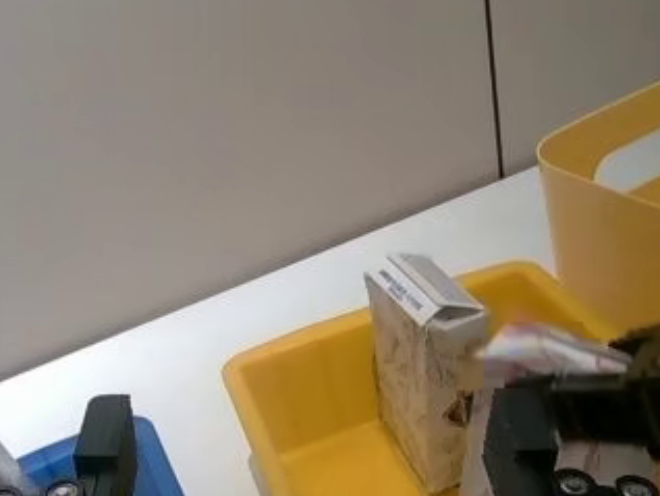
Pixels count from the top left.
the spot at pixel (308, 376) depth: 42.9 centimeters.
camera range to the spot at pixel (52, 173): 52.9 centimeters.
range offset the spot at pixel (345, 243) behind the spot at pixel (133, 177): 10.9 centimeters.
